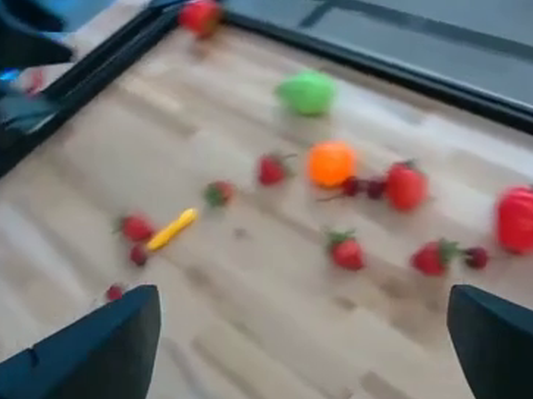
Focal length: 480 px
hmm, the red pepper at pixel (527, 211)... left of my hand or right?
Right
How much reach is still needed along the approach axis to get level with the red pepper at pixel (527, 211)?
0.308 meters
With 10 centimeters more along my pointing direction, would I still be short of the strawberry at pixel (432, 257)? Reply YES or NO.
YES
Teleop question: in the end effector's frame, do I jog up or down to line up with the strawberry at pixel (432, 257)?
Down
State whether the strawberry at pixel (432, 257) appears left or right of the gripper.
Right
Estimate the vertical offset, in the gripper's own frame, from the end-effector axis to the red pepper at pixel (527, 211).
Down 0.084 meters
